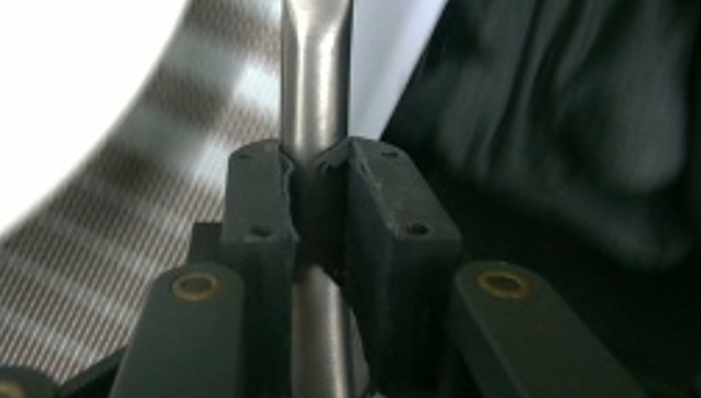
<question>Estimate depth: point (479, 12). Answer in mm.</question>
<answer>around 254 mm</answer>
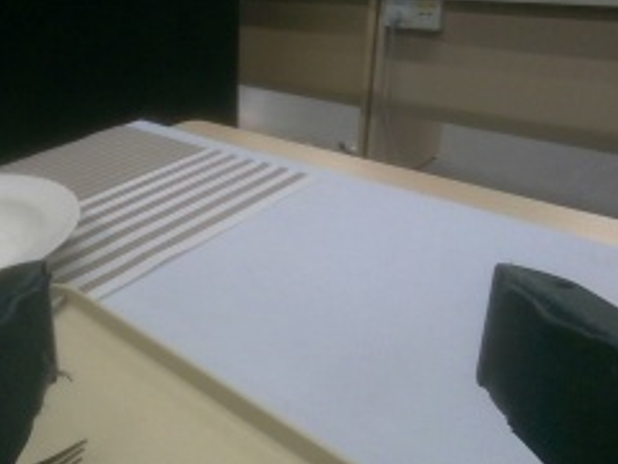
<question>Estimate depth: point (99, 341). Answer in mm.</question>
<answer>around 322 mm</answer>
